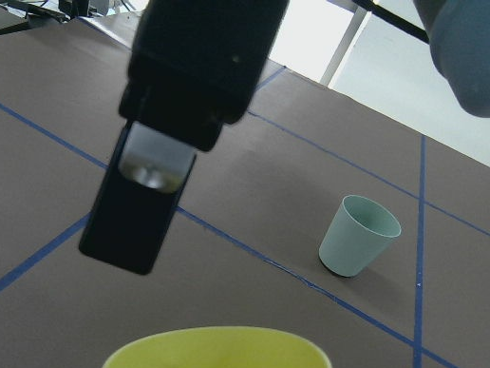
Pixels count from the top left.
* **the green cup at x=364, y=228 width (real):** 6.9 cm
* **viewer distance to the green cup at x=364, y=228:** 51.8 cm
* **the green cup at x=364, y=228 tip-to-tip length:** 10.4 cm
